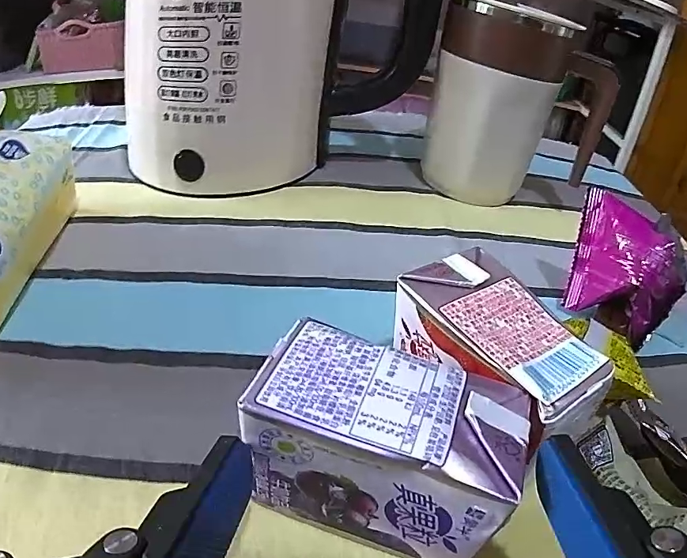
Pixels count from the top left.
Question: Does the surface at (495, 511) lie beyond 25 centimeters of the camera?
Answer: no

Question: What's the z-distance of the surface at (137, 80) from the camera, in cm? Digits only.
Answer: 25.8

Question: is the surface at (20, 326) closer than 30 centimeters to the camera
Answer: yes

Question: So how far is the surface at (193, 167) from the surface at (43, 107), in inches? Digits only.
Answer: 36.9

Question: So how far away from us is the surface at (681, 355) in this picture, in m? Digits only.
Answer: 0.216

